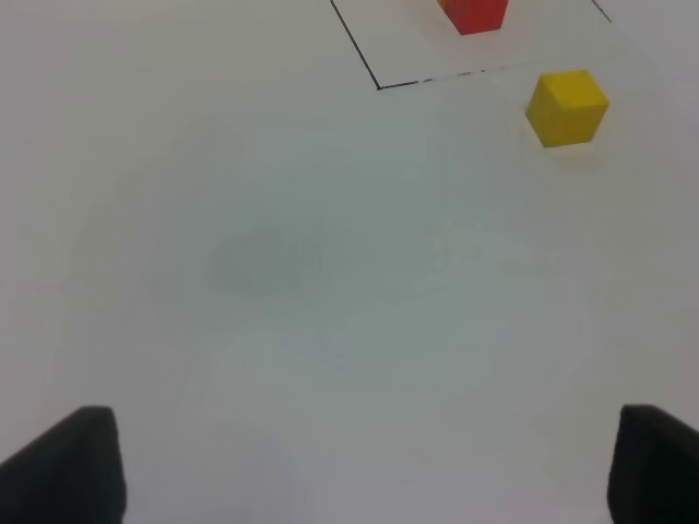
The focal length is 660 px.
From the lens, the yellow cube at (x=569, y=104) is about 48.6 cm away.
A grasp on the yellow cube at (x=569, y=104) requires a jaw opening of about 6.2 cm.
